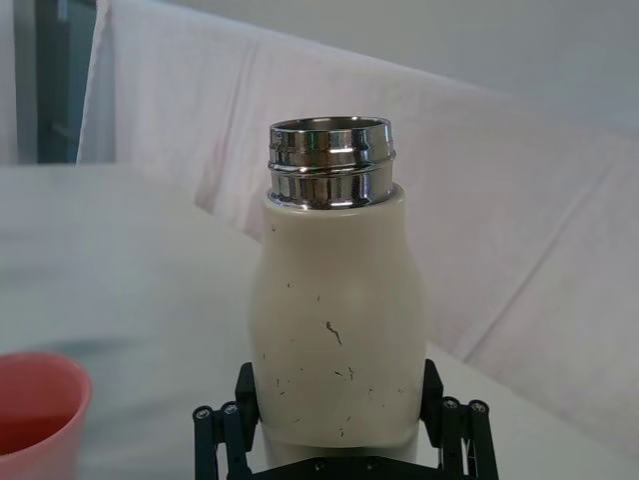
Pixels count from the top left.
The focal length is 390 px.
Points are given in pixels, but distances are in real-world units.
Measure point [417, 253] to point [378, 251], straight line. Around 44.0 cm, point to point.
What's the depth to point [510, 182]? It's about 47.1 cm away.
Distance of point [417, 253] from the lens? It's about 54.8 cm away.
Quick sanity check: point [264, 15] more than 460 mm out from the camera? Yep.
